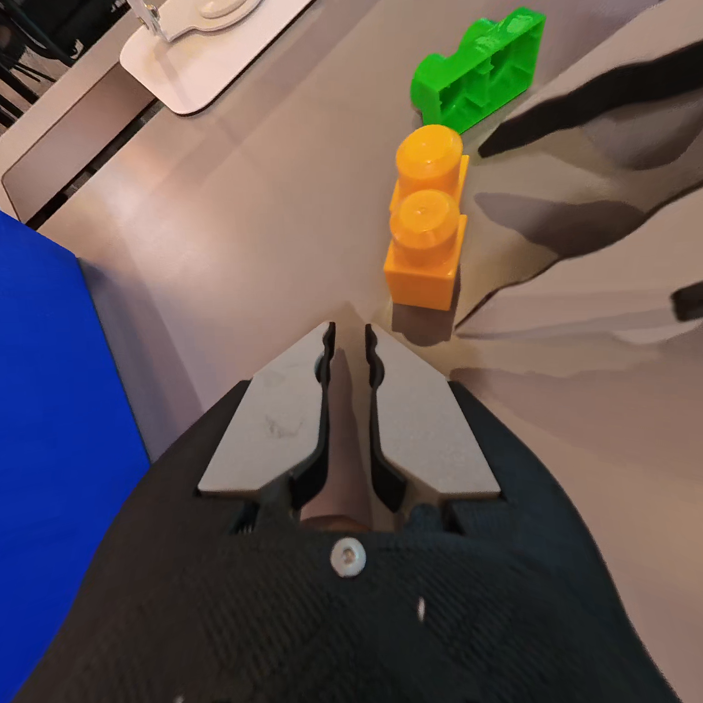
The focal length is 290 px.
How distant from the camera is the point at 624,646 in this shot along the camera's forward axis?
0.144ft

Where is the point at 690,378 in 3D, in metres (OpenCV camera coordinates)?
(0.145, 0.012, 0.126)

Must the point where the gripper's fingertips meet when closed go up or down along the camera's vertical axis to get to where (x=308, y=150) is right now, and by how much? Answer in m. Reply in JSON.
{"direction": "up", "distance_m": 0.131}

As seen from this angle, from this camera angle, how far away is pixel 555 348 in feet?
0.468

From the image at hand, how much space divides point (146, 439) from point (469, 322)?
0.670ft

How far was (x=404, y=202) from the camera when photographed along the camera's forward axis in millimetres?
116

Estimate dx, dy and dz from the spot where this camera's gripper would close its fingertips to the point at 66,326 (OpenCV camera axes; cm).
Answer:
(-18.2, -0.2, 3.6)

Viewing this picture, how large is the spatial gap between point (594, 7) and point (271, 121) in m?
0.219

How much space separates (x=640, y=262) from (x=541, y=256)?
0.278 ft

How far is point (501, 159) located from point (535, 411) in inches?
5.71

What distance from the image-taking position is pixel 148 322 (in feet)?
0.697

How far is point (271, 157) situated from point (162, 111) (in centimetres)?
14.4

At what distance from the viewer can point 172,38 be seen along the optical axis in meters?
0.278

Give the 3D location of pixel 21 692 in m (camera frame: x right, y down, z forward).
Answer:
(-0.045, 0.046, 0.040)

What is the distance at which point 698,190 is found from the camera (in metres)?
0.073

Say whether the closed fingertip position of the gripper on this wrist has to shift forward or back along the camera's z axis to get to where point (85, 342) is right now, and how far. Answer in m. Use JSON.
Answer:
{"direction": "forward", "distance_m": 0.043}

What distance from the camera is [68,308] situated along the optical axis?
20.1 centimetres

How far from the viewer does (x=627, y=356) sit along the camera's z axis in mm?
134

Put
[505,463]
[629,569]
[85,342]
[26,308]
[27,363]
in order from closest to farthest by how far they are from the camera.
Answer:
[505,463], [629,569], [27,363], [26,308], [85,342]

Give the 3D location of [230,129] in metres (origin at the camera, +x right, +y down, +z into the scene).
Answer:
(-0.099, -0.180, 0.239)

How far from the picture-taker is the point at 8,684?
8.5 centimetres

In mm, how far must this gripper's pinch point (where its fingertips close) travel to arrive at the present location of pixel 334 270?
49

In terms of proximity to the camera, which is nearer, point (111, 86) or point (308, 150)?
point (308, 150)

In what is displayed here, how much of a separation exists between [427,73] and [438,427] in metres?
0.197

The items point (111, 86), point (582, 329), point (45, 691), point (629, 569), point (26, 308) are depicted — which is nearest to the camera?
point (45, 691)

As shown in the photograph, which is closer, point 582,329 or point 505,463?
point 505,463

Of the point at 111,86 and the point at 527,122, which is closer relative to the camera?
the point at 527,122
